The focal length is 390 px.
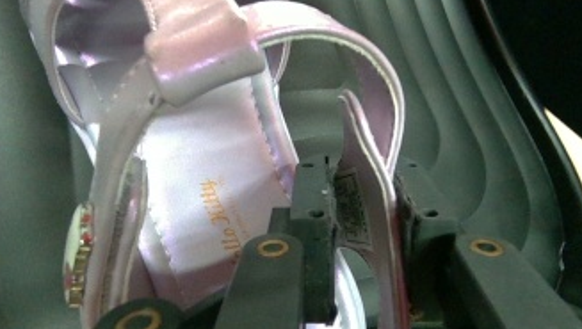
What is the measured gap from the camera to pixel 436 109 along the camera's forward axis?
0.175 m

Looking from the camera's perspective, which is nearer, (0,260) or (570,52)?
(0,260)

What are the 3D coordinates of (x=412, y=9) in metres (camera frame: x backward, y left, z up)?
(-0.184, -0.059, 0.076)

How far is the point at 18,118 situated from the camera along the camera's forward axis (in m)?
0.121

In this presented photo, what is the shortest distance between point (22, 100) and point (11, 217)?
3.6 cm

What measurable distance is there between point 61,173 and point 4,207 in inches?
0.66

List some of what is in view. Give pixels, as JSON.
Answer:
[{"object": "lilac sandal", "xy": [196, 157]}]

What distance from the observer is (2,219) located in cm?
11.5

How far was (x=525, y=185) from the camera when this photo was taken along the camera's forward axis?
178 mm

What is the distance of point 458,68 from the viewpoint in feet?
0.600

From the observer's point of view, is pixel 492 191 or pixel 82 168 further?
pixel 492 191

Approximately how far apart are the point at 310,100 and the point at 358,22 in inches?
1.85

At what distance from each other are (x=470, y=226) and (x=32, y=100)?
170mm

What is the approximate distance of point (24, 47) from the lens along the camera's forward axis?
0.412 ft

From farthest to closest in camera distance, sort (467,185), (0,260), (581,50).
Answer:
(581,50)
(467,185)
(0,260)

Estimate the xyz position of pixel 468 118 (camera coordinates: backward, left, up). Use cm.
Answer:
(-17.8, -8.5, 2.2)

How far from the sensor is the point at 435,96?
0.176 meters

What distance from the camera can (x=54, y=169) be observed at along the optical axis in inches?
4.81
